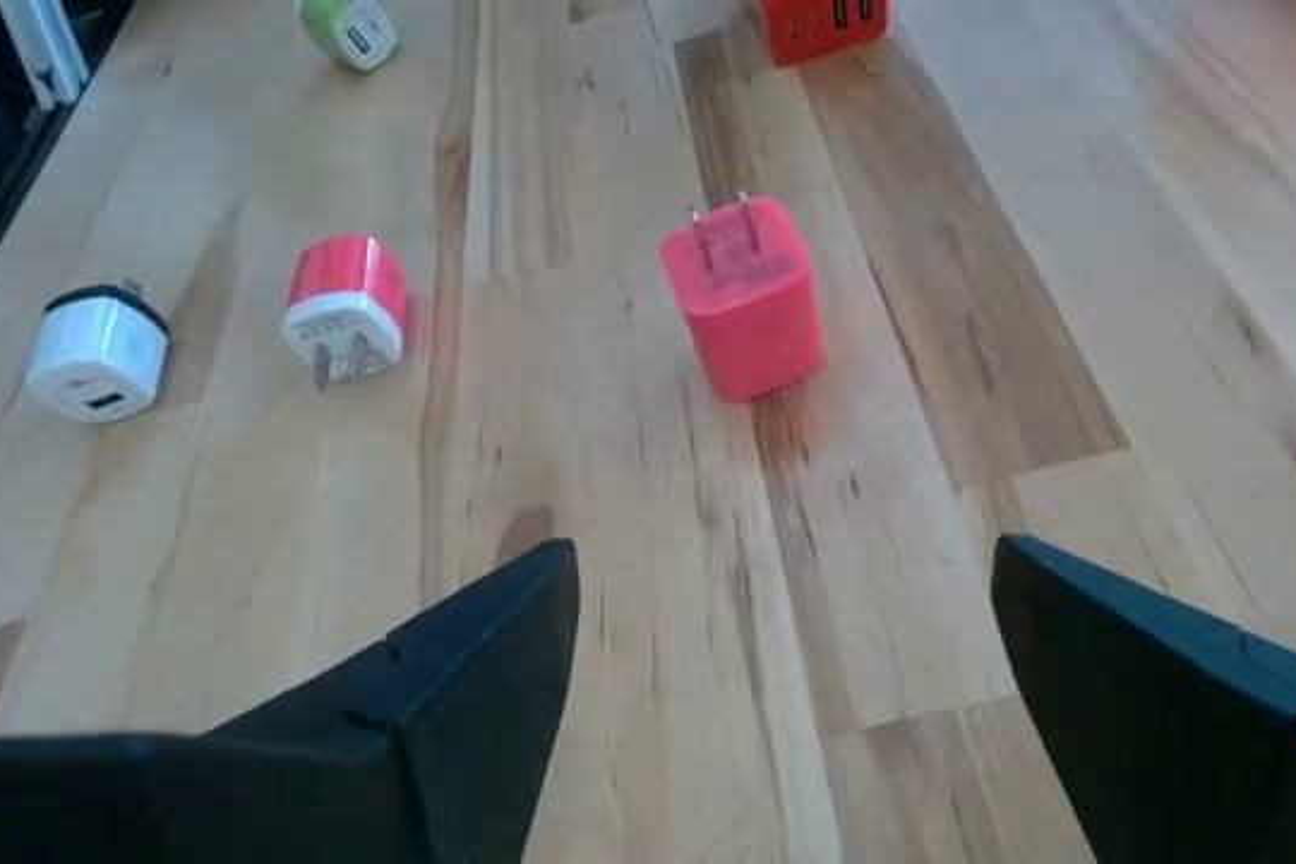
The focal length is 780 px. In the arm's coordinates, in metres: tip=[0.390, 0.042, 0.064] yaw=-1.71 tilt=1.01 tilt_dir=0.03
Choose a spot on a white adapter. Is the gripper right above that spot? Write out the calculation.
White adapter: pixel (102, 337)
Going straight down, the gripper lands at: (862, 712)
Gap right in the image ≈ -0.230 m
Gap up in the image ≈ 0.121 m
Image right, in the arm's axes = (cos(yaw), sin(yaw)) = (cos(-1.71), sin(-1.71)) = (-0.139, -0.990)
Image up, in the arm's axes = (-sin(yaw), cos(yaw)) = (0.990, -0.139)
Move = gap right × image right + gap up × image up = -0.230 × (-0.139, -0.990) + 0.121 × (0.990, -0.139) = (0.152, 0.211) m
Target = tip + move = (0.390, 0.042) + (0.152, 0.211) = (0.542, 0.253) m
Length of the move = √(0.152² + 0.211²) = 0.260 m
Lined up (within 0.02 m)? 0.260 ≥ 0.02, so no
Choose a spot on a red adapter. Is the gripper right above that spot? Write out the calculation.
Red adapter: pixel (738, 260)
Going straight down, the gripper lands at: (862, 712)
Gap right in the image ≈ -0.017 m
Gap up in the image ≈ 0.098 m
Image right, in the arm's axes = (cos(yaw), sin(yaw)) = (cos(-1.71), sin(-1.71)) = (-0.139, -0.990)
Image up, in the arm's axes = (-sin(yaw), cos(yaw)) = (0.990, -0.139)
Move = gap right × image right + gap up × image up = -0.017 × (-0.139, -0.990) + 0.098 × (0.990, -0.139) = (0.099, 0.003) m
Target = tip + move = (0.390, 0.042) + (0.099, 0.003) = (0.489, 0.045) m
Length of the move = √(0.099² + 0.003²) = 0.099 m
Lined up (within 0.02 m)? 0.099 ≥ 0.02, so no
